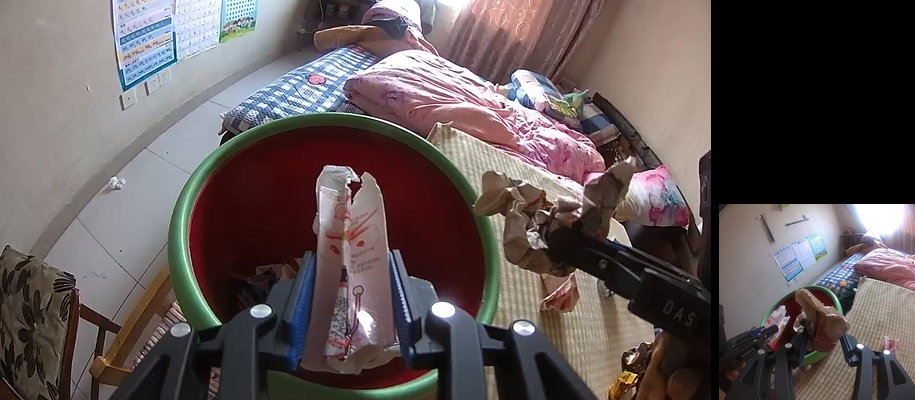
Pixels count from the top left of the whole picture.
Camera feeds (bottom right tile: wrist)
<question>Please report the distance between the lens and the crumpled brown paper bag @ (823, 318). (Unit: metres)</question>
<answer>The picture puts the crumpled brown paper bag @ (823, 318) at a depth of 0.088 metres.</answer>
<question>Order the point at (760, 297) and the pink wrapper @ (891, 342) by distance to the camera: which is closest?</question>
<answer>Looking at the point at (760, 297) and the pink wrapper @ (891, 342), the camera sits closer to the pink wrapper @ (891, 342).</answer>
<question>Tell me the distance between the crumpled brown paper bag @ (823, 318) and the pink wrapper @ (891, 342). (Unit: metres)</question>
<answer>The 3D distance between the crumpled brown paper bag @ (823, 318) and the pink wrapper @ (891, 342) comes to 0.163 metres.</answer>
